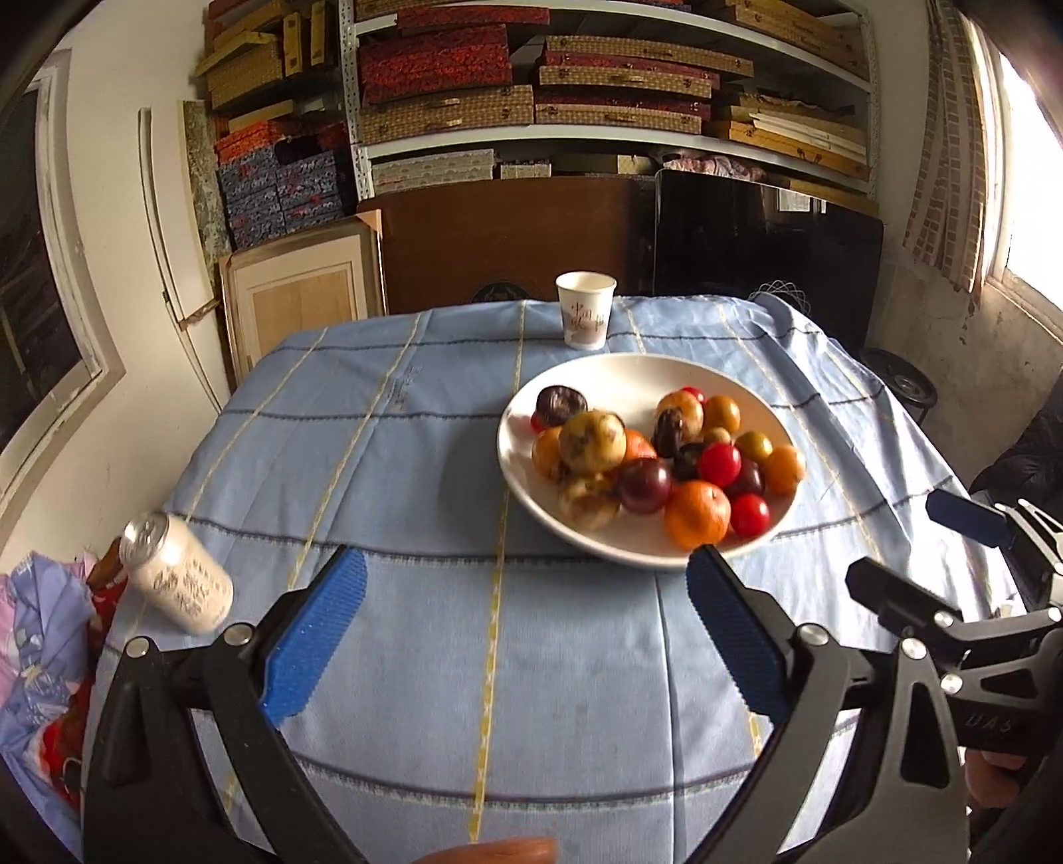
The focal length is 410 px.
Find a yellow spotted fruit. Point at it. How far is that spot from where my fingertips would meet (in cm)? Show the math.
Where the fingertips would meet: pixel (525, 545), depth ≈ 13.1 cm
Yellow spotted fruit: pixel (592, 439), depth ≈ 26.4 cm
Forward = object depth - fingertip depth = 26.4 - 13.1 = 13.3 cm
Right of the fingertips ≈ 4.3 cm
Down from the fingertips ≈ -3.4 cm
Total distance = sqrt(forward^2 + right^2 + down^2) = sqrt(13.3^2 + 4.3^2 + (-3.4)^2) = 14.4 cm
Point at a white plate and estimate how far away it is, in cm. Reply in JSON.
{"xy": [638, 373], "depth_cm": 41.5}
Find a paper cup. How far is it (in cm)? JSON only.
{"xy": [585, 320], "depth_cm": 47.2}
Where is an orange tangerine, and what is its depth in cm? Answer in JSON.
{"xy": [696, 516], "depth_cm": 24.4}
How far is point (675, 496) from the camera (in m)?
0.258
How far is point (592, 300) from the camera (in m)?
0.452
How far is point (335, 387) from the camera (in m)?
0.463
